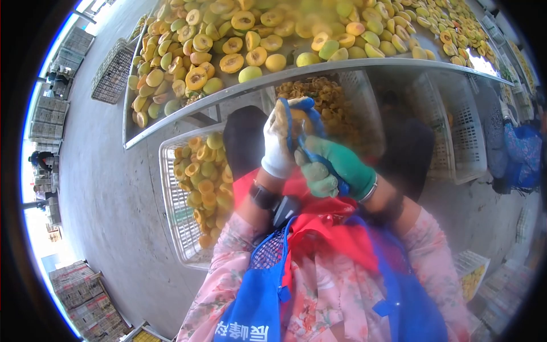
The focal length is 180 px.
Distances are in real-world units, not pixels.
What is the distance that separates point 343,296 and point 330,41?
485 millimetres

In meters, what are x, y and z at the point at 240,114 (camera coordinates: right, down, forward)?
(-0.113, -0.140, 0.395)

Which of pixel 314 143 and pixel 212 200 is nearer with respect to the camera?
pixel 314 143

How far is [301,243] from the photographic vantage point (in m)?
0.240

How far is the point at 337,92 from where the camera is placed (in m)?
0.702

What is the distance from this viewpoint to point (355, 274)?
0.583 feet

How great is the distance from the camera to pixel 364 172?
0.259 m

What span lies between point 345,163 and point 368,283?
0.172 meters

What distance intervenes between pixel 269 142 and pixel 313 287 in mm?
230

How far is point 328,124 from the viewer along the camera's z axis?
2.045 ft

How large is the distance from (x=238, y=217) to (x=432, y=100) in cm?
85.6

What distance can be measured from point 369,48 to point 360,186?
1.170 ft

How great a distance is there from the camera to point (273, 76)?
343 millimetres

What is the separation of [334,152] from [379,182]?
0.097 m

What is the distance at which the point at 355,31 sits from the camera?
324 mm

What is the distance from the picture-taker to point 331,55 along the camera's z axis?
0.340m

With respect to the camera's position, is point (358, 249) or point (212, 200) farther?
point (212, 200)

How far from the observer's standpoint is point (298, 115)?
10.89 inches

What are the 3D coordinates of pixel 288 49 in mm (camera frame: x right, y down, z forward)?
(4, -352, 409)

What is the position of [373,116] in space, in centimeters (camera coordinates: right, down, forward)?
(28.6, -18.6, 50.8)

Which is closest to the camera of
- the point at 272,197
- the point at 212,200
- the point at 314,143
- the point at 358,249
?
the point at 358,249

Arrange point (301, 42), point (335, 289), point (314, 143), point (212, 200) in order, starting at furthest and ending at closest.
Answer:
point (212, 200) → point (301, 42) → point (314, 143) → point (335, 289)

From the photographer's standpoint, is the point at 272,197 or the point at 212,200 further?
the point at 212,200
